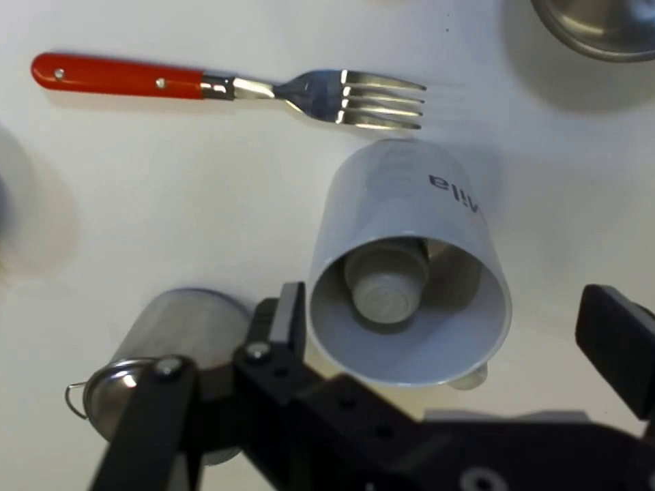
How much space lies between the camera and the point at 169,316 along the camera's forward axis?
0.996ft

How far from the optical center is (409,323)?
24.6cm

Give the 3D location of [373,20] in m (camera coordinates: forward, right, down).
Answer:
(0.232, 0.021, -0.105)

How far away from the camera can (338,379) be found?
98 mm

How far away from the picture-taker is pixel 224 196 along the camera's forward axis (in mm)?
290

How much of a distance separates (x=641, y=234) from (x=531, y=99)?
106 millimetres

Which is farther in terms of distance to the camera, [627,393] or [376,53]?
[376,53]

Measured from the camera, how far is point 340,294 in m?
0.235

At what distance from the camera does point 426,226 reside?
0.185 meters

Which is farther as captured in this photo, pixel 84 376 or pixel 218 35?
pixel 84 376

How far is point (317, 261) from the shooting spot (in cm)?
20.1

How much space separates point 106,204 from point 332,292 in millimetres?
157

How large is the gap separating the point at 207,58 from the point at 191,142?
0.046 m

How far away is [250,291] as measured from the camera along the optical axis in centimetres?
32.4

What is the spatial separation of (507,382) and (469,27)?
0.236 metres

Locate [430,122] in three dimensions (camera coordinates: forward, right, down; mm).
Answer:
(255, 53, -63)

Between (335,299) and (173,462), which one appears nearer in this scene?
(173,462)
